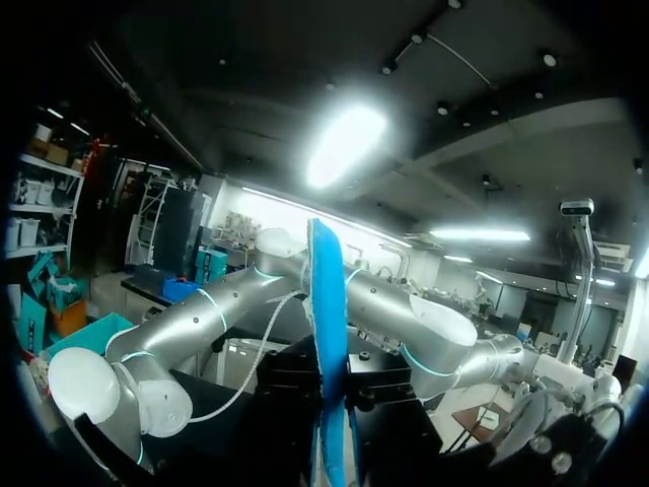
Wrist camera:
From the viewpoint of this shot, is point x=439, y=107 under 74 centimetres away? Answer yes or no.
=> No.
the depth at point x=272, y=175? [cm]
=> Depth: 368.0 centimetres.
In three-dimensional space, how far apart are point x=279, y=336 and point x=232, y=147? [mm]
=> Just about 3023 millimetres.
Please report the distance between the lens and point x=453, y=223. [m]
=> Roughly 3.546 metres.
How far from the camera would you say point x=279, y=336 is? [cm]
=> I'd say 121.0 centimetres.
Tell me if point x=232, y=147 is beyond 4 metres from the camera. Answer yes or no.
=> No.
